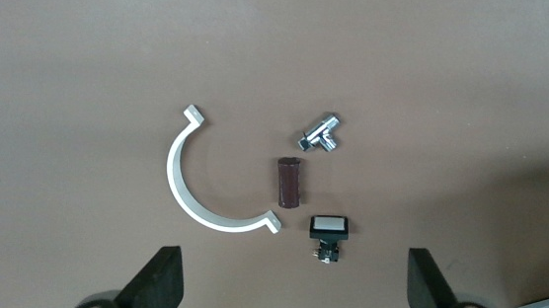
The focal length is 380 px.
Figure out whether the white curved clamp at (193, 199) lies left or right of the hand. Reply in plain English.
Answer: Hmm, left.
Figure out whether the white-capped switch at (328, 231) lies left or right of the hand. Reply in plain English.
Answer: Hmm, right.
Figure out whether the metal fitting at (320, 134) lies left or right of the hand. Reply in plain English.
Answer: Hmm, right.
From the tips of the fingers, how far forward along the approach axis is the white curved clamp at (193, 199)? (in meters) Reply in plain English.
Answer: Estimated 0.352 metres.
Robot, how far forward along the tool axis is the metal fitting at (320, 134) from your fingertips? (in meters) Reply in plain English.
Answer: The metal fitting at (320, 134) is 0.313 metres ahead.
Up or down, in the image from the gripper's camera, to point the fingers at the metal fitting at (320, 134)? Reply in plain English.
Answer: Up, in the camera frame.
How far is the white-capped switch at (328, 231) beyond where the jaws currently end, along the gripper axis? (in meters) Reply in plain English.
Answer: Around 0.319 metres forward.
